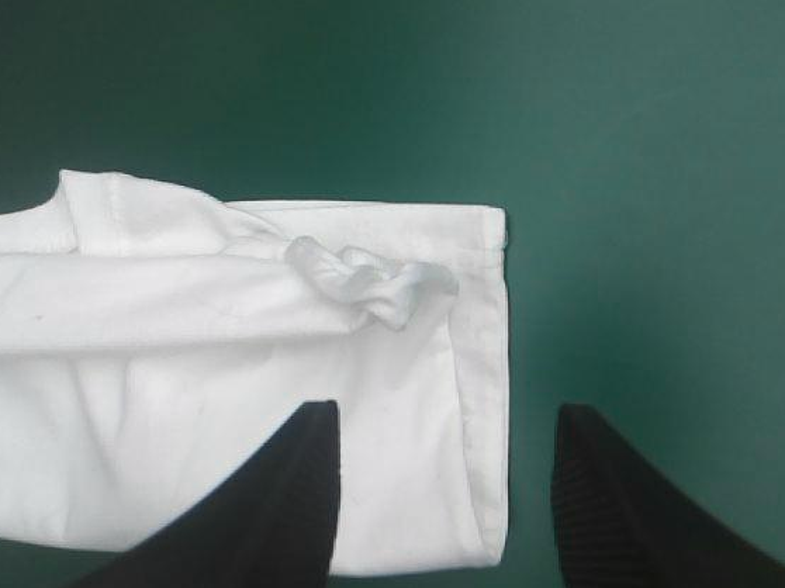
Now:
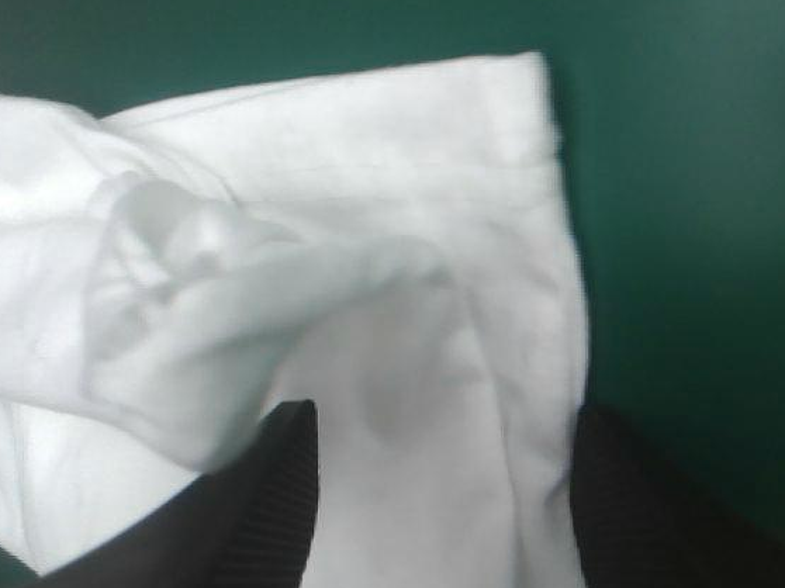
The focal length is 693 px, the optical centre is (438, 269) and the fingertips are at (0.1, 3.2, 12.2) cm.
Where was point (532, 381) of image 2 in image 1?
[480, 346]
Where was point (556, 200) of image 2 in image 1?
[501, 267]
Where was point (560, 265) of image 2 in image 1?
[500, 293]
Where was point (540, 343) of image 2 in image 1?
[487, 328]
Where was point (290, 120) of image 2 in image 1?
[368, 220]
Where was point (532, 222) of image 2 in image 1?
[492, 274]
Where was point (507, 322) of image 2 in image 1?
[467, 321]
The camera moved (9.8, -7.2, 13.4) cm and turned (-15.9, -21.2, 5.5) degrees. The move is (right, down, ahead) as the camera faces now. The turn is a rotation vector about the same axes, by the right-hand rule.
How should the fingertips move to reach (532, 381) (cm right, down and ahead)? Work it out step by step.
Match in image 1: (480, 346)
Lens distortion: small
Corrected for the turn = (480, 346) rotated by (15.9, 21.2, -5.5) degrees = (758, 130)
Parallax in y = 130 - 381 = -251 px
Pixels from centre = 130 - 269 = -139 px
Depth = (focal length × move down - pixels from centre × move ahead) / parallax = (693 × (-7.2) - (-139) × 13.4) / (-251) = (-4989.6 - (-1862.6)) / (-251) = -3127 / (-251) = 12.5 cm
Right of the camera = (x - centre x) × depth / focal length = (532 - 438) × 12.5 / 693 = 1.7 cm
Down from the camera = (y - centre y) × depth / focal length = (381 - 269) × 12.5 / 693 = 2.0 cm
Offset = (right, down, depth) - fingertips = (1.7, 2.0, 12.5) - (0.1, 3.2, 12.2) = (1.6, -1.2, 0.3) cm
Between the fingers? maybe
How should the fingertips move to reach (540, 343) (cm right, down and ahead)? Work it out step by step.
Match in image 1: (487, 328)
Lens distortion: small
Corrected for the turn = (487, 328) rotated by (15.9, 21.2, -5.5) degrees = (766, 108)
Parallax in y = 108 - 343 = -235 px
Pixels from centre = 108 - 269 = -161 px
Depth = (focal length × move down - pixels from centre × move ahead) / parallax = (693 × (-7.2) - (-161) × 13.4) / (-235) = (-4989.6 - (-2157.4)) / (-235) = -2832.2 / (-235) = 12.1 cm
Right of the camera = (x - centre x) × depth / focal length = (540 - 438) × 12.1 / 693 = 1.8 cm
Down from the camera = (y - centre y) × depth / focal length = (343 - 269) × 12.1 / 693 = 1.3 cm
Offset = (right, down, depth) - fingertips = (1.8, 1.3, 12.1) - (0.1, 3.2, 12.2) = (1.7, -1.9, -0.1) cm
Between the fingers? no
